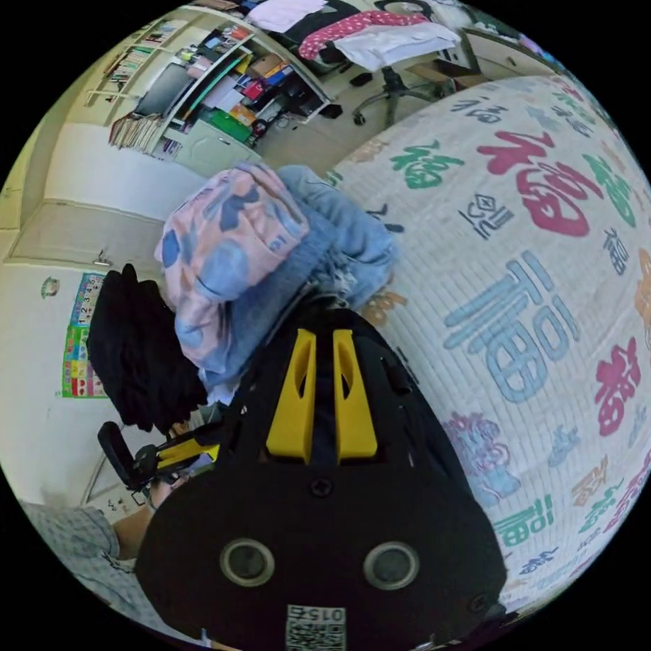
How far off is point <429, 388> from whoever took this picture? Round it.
Approx. 8in
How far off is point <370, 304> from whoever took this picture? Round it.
Approx. 10in
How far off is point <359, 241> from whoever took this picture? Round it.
Approx. 8in
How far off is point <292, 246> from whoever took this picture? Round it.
Approx. 5in
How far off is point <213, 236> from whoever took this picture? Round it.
Approx. 6in
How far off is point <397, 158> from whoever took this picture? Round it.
Approx. 10in
